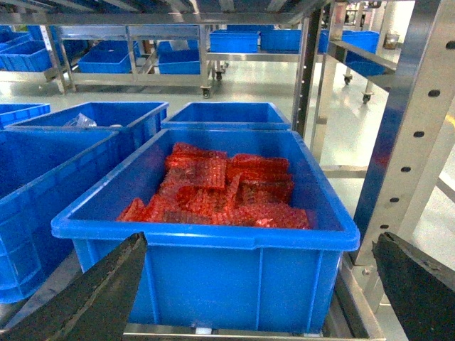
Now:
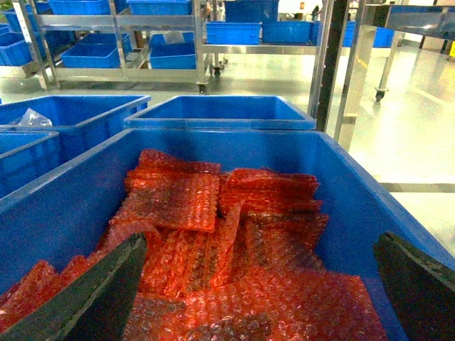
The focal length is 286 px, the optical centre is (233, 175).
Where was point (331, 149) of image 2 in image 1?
[297, 143]
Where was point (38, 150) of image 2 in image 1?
[109, 143]
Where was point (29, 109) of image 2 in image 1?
[80, 114]
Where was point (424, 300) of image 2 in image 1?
on the gripper
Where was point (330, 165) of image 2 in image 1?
[296, 152]
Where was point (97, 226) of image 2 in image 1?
[152, 188]
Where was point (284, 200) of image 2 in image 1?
[267, 173]
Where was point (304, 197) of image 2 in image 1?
[280, 172]
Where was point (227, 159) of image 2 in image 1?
[231, 149]
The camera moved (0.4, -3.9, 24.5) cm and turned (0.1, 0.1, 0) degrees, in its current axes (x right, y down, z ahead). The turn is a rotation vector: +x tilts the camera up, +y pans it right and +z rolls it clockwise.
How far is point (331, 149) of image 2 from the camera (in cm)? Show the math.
Match in image 1: (297, 143)
Lens distortion: small
With the camera's turn undone = (297, 143) rotated by (-0.1, -0.1, 0) degrees = (296, 144)
Parallax in x = 296 - 331 = -35 px
Pixels from centre = 296 - 233 = 63 px
Depth = (focal length * move right - pixels from centre * move ahead) / parallax = (286 * 0.4 - 63 * 24.5) / (-35) = (114.4 - 1543.5) / (-35) = -1429.1 / (-35) = 40.8 cm
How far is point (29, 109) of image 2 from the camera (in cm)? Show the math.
Match in image 1: (80, 114)
Lens distortion: small
With the camera's turn undone = (80, 114) rotated by (-0.1, -0.1, 0) degrees = (79, 114)
Parallax in x = 79 - 29 = 50 px
Pixels from centre = 79 - 233 = -154 px
Depth = (focal length * move right - pixels from centre * move ahead) / parallax = (286 * 0.4 - (-154) * 24.5) / 50 = (114.4 - (-3773)) / 50 = 3887.4 / 50 = 77.7 cm
